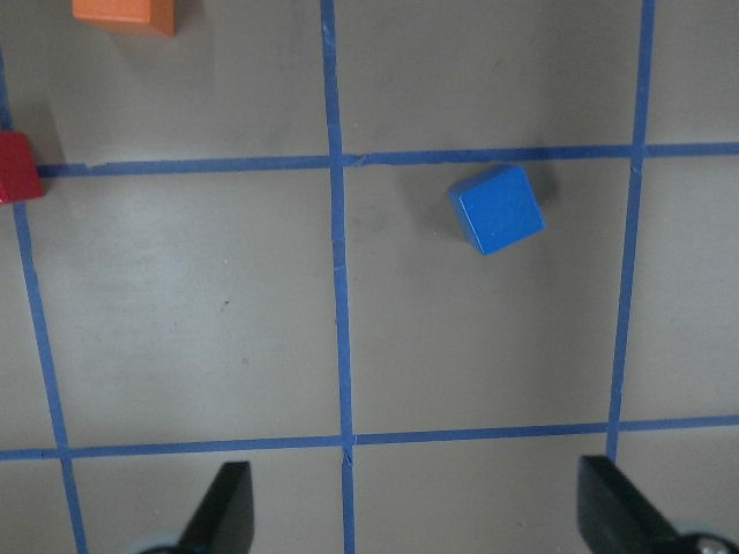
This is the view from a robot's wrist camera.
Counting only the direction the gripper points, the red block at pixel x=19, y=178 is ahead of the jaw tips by 23.5 cm.
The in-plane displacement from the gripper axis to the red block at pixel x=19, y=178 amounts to 26.6 cm left and 10.3 cm up.
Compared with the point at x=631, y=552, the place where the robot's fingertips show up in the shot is higher.
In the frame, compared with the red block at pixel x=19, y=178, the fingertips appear lower.
